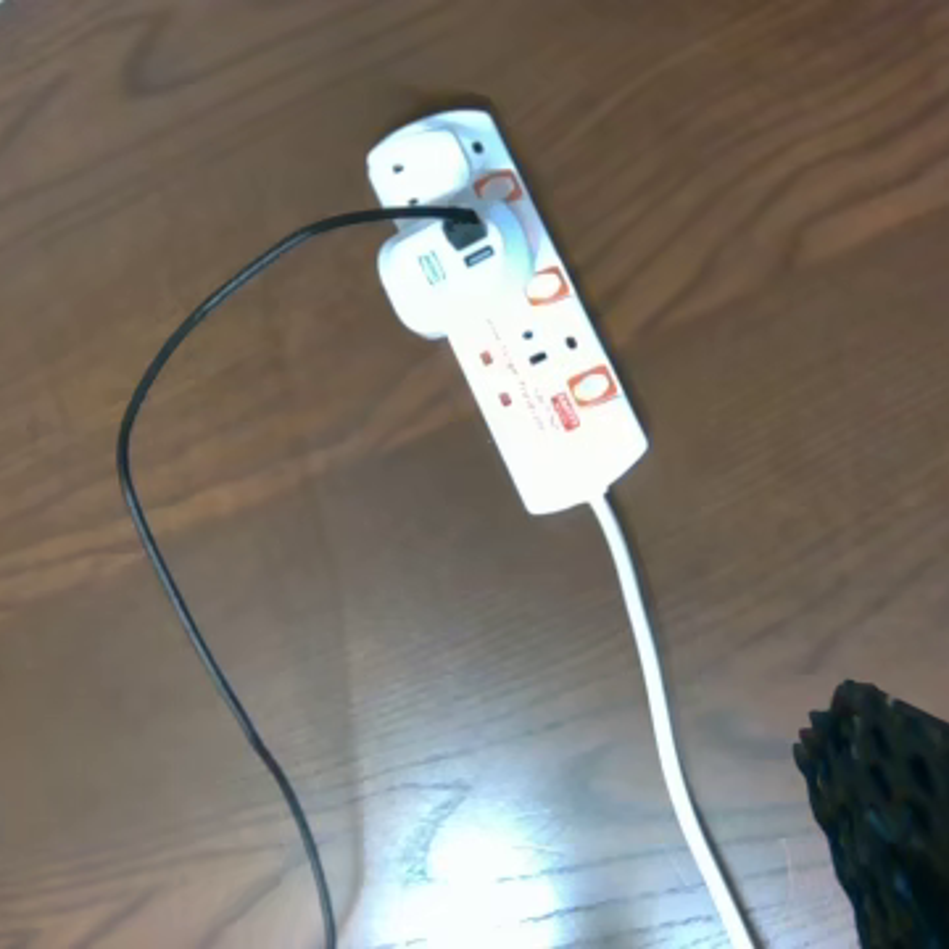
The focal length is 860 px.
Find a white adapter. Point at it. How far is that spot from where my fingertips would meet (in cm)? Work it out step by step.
Where the fingertips would meet: at (354, 784), depth ≈ 9.5 cm
White adapter: at (478, 280), depth ≈ 38.8 cm
Forward = object depth - fingertip depth = 38.8 - 9.5 = 29.3 cm
Right of the fingertips ≈ 5.6 cm
Down from the fingertips ≈ -12.1 cm
Straight-line distance = √(forward² + right² + down²) = √(29.3² + 5.6² + (-12.1)²) = 32.2 cm
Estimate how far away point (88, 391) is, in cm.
50.2
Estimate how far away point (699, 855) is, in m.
0.41
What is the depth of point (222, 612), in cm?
47.8
